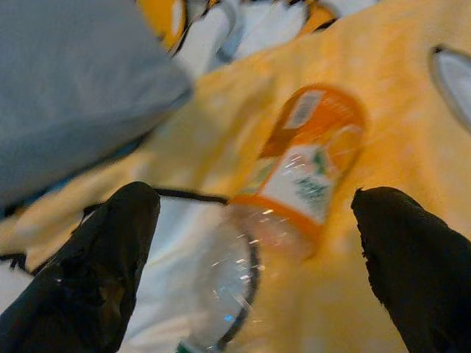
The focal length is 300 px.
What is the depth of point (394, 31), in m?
0.244
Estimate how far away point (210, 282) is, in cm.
16.8
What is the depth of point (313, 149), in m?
0.186
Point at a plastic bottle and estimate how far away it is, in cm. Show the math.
Pixel: (247, 287)
Edge pixels: (226, 209), (319, 238)
Size in pixels = sqrt((319 - 226)^2 + (238 - 209)^2) = 97 px
Physical size: about 5.8 cm
Distance = focal length * physical size / size in pixels = 300 * 5.8 / 97 = 17.9 cm
